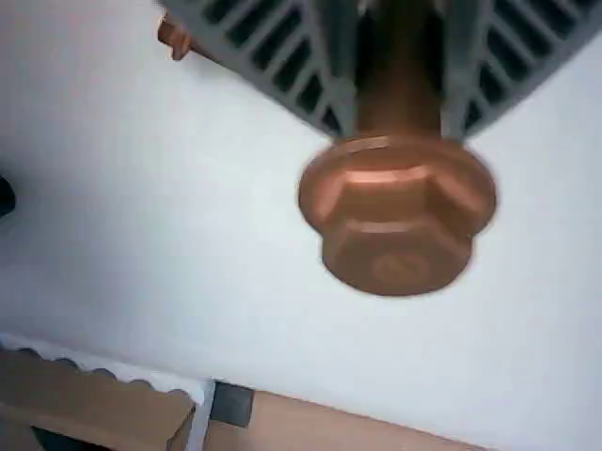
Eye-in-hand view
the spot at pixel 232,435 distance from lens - 292 mm
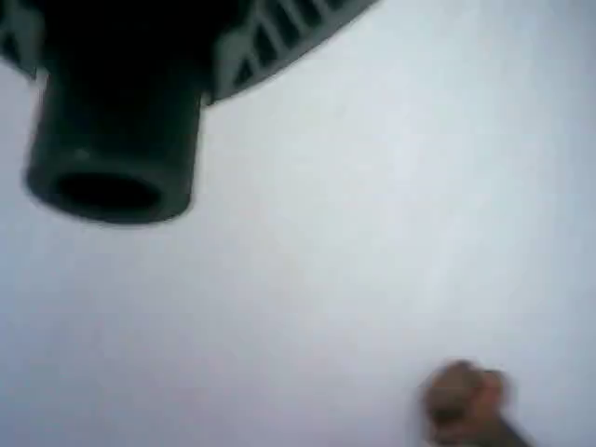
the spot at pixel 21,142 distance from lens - 257 mm
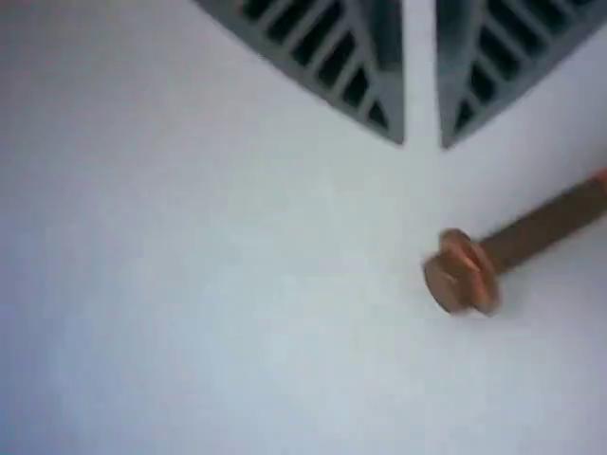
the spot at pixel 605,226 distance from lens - 210 mm
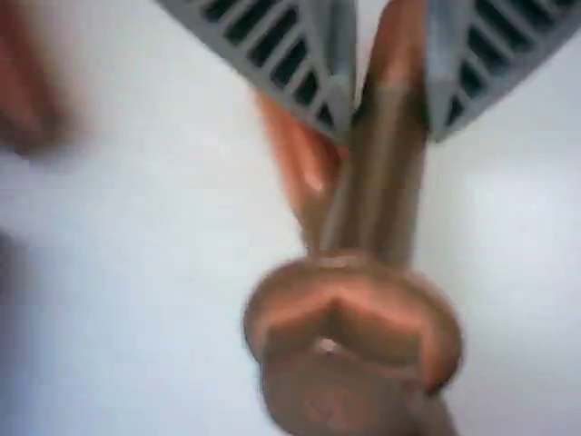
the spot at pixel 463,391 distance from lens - 172 mm
